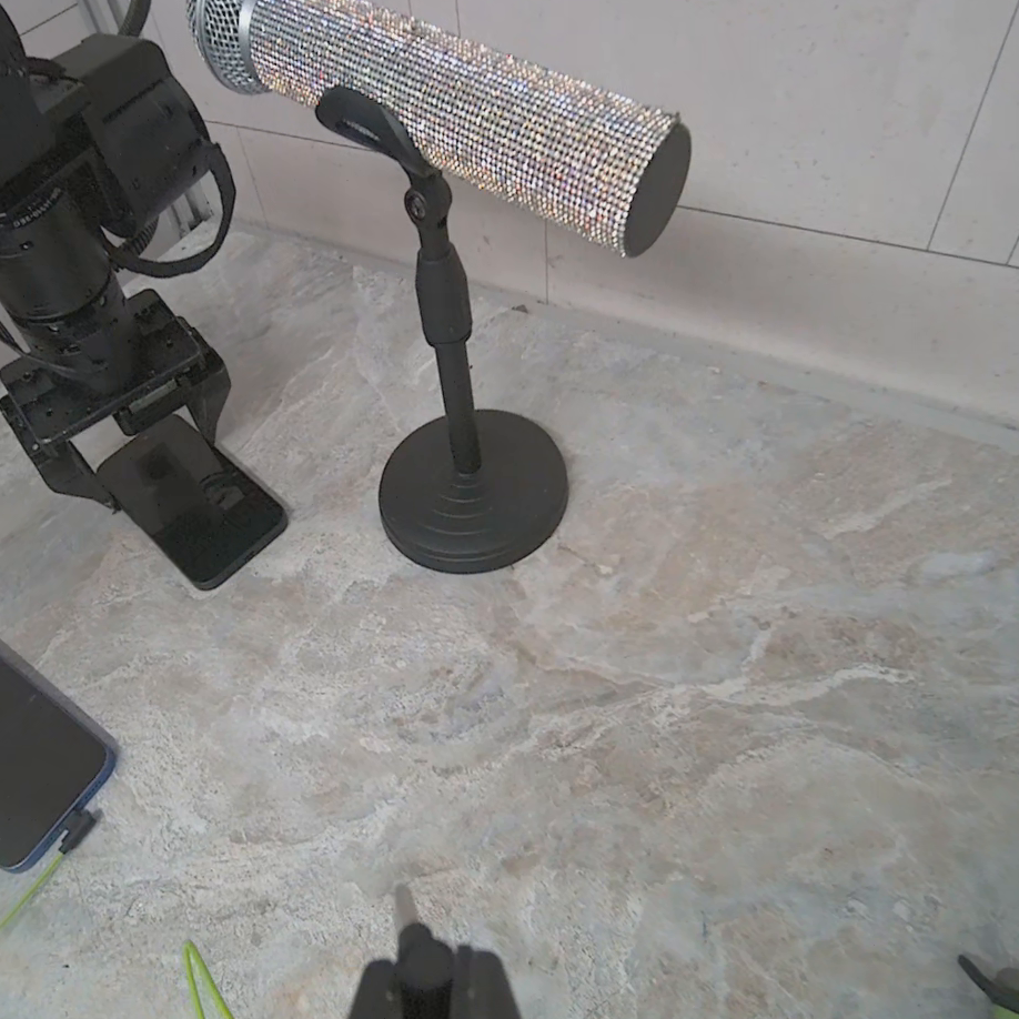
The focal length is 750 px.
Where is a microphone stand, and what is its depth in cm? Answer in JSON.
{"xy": [477, 483], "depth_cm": 44.2}
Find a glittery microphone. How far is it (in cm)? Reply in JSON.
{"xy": [537, 137], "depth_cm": 24.5}
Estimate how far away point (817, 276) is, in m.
0.43
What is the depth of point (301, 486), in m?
0.50
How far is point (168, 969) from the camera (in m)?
0.33
